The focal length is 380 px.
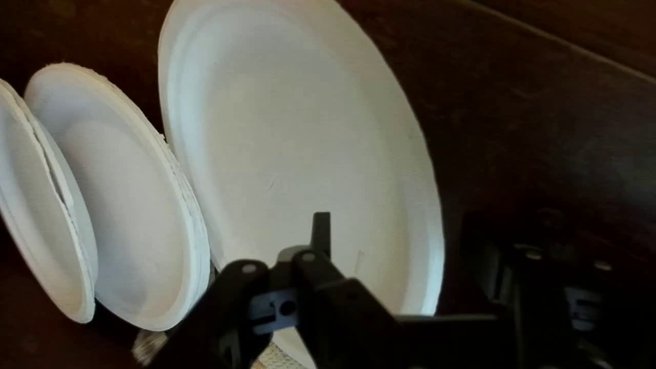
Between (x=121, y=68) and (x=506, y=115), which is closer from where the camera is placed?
(x=506, y=115)

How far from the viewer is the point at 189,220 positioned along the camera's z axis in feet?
0.99

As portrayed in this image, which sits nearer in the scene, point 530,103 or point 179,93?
point 530,103

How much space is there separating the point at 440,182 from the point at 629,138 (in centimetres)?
11.2

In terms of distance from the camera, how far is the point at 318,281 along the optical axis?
4.27 inches

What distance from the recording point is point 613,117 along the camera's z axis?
223 millimetres

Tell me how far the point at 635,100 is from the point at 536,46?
6.3cm

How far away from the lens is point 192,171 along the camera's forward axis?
1.015 ft

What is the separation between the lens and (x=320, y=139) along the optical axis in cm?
23.2

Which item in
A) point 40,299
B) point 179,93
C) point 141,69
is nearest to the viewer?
point 179,93

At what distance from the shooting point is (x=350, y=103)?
0.20 meters

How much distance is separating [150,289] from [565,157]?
375 mm

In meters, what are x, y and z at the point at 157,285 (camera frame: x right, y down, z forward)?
(-0.169, 0.097, 0.370)

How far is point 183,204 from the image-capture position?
29.5 centimetres

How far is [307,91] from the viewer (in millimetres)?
222

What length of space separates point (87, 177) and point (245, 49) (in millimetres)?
235

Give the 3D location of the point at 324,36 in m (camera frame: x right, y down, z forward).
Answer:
(-0.003, -0.070, 0.176)

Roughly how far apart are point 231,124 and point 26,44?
0.858ft

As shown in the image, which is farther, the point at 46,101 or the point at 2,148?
the point at 2,148

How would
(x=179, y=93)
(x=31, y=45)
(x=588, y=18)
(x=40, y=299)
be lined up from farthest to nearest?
(x=40, y=299) > (x=31, y=45) > (x=179, y=93) > (x=588, y=18)

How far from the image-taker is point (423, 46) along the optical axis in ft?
0.81

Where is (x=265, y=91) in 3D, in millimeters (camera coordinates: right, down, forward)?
(-42, -62, 246)

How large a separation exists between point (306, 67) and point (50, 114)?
0.928ft
